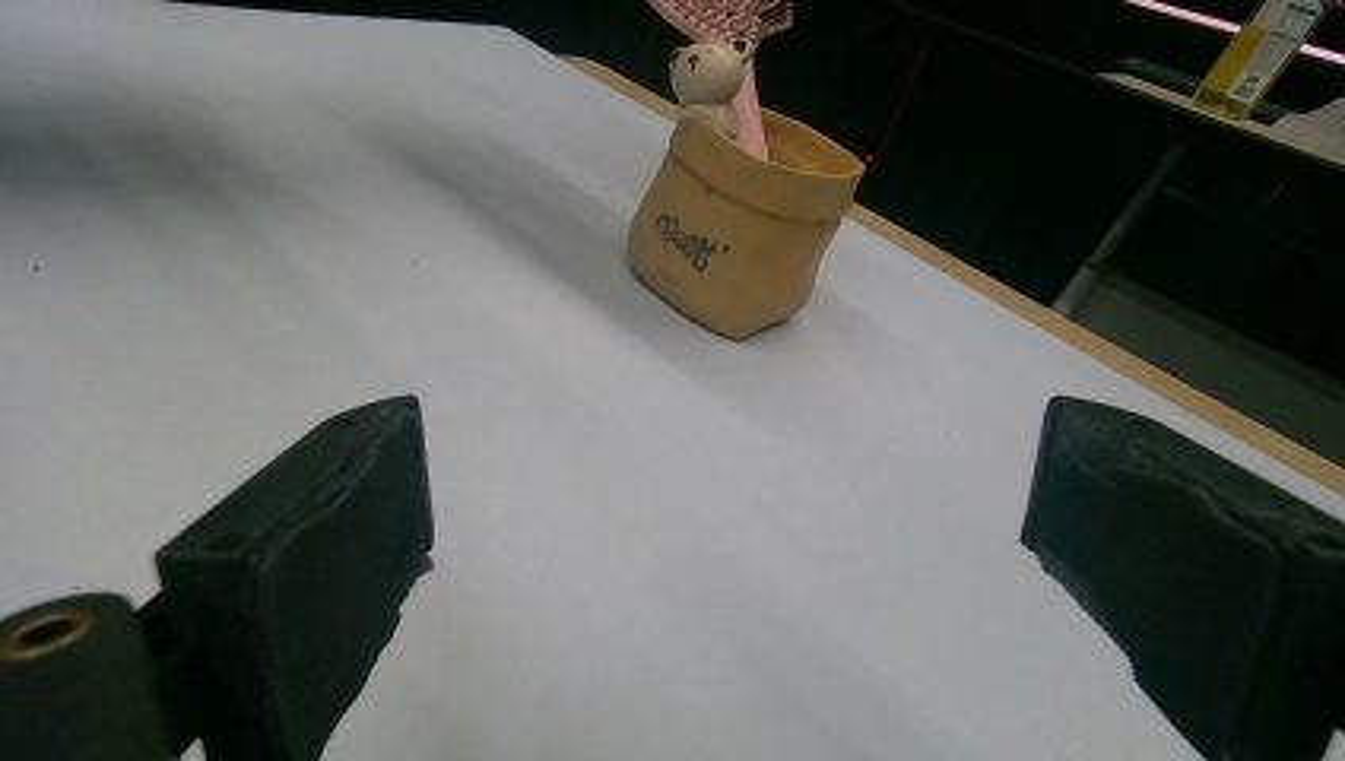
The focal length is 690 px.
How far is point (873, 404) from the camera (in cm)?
28.3
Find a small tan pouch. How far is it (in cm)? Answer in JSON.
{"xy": [734, 223], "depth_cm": 26.6}
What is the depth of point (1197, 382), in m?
1.474
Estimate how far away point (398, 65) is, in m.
0.465
